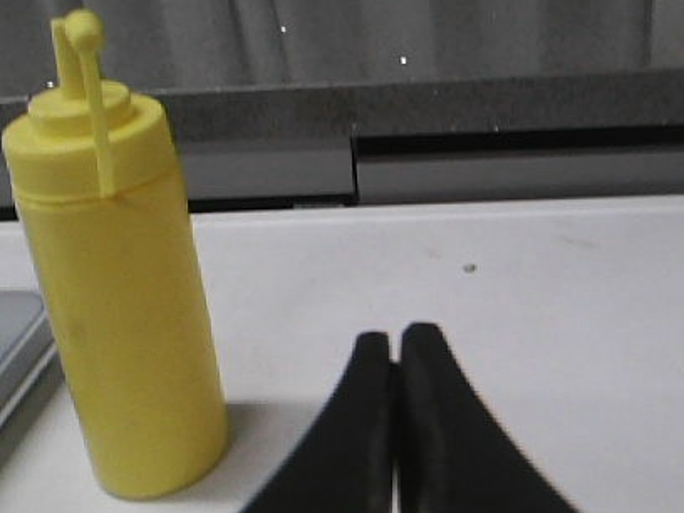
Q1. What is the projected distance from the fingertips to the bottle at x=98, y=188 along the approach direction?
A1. Approximately 18.3cm.

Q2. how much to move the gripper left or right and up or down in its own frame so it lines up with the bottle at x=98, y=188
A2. Shift 11.4cm to the left and 4.4cm down.

